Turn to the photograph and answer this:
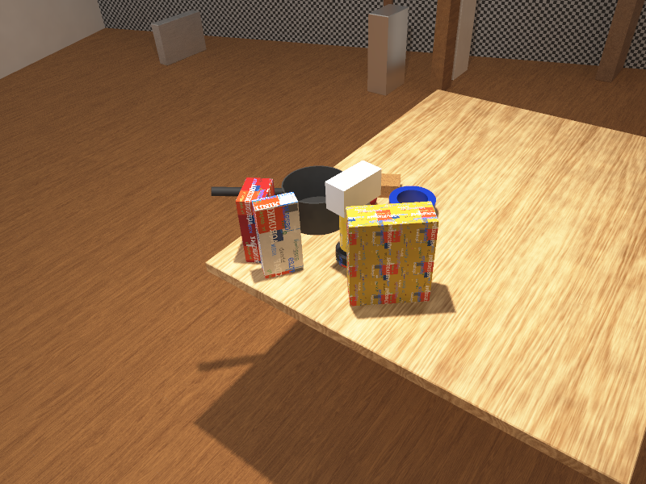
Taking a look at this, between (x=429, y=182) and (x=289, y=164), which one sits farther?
(x=289, y=164)

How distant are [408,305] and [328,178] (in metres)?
0.44

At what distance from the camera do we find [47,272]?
2211 mm

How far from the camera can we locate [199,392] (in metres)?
1.71

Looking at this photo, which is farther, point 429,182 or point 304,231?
point 429,182

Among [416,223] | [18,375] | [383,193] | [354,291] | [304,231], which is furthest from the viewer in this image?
[18,375]

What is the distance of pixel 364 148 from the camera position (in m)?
1.60

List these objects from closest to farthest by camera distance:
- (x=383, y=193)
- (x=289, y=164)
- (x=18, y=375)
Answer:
(x=383, y=193)
(x=18, y=375)
(x=289, y=164)

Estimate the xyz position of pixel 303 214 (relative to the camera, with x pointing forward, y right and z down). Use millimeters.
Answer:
(1244, -47, -64)

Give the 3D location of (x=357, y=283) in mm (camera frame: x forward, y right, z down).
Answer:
(1047, 68, 83)

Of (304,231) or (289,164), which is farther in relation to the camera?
(289,164)

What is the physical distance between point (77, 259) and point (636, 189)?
208.7 cm

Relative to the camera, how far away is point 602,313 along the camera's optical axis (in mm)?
1044

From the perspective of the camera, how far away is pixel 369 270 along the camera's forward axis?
1027 millimetres

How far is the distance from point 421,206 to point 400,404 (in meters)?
0.87

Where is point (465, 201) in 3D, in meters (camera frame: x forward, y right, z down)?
(1.362, 0.369, -0.105)

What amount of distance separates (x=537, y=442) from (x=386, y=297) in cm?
37.7

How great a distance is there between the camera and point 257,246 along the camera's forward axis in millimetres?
1174

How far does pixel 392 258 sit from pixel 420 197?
36.8 centimetres

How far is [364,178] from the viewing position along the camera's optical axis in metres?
1.05

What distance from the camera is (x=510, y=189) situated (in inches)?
54.86

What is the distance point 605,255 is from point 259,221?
771 mm

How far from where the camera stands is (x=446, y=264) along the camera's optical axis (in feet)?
3.86
